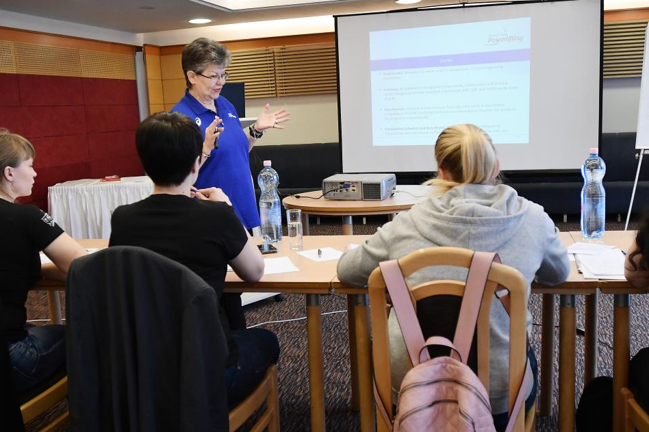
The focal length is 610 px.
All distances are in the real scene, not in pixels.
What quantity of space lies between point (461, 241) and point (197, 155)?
0.78 meters

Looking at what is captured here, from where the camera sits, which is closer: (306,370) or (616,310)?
(616,310)

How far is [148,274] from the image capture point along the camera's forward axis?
1.42 meters

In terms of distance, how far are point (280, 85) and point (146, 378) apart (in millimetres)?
6456

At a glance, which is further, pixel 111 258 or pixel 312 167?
pixel 312 167

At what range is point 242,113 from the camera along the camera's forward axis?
6.58 m

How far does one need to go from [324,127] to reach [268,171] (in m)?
4.77

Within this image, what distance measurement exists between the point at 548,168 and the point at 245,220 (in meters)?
2.47

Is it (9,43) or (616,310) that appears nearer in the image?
(616,310)

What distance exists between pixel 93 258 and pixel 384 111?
345 centimetres

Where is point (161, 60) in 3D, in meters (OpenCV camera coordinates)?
(-2.08, -2.00, 7.92)

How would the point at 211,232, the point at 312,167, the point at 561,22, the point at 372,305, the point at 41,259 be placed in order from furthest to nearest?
the point at 312,167, the point at 561,22, the point at 41,259, the point at 211,232, the point at 372,305

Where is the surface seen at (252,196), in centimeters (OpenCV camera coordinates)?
(-36, -10, 307)

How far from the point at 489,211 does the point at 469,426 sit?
51 cm

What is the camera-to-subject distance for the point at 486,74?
441 cm

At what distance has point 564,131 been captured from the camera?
170 inches

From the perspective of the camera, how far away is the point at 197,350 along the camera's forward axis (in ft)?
4.64

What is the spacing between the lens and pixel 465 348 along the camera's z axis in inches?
49.4

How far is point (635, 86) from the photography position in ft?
21.5

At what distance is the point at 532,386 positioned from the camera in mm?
1511

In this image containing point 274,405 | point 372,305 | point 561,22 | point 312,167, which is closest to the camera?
point 372,305

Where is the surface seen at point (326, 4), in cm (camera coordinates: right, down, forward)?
(2, -218, 628)

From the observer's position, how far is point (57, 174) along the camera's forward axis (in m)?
6.46
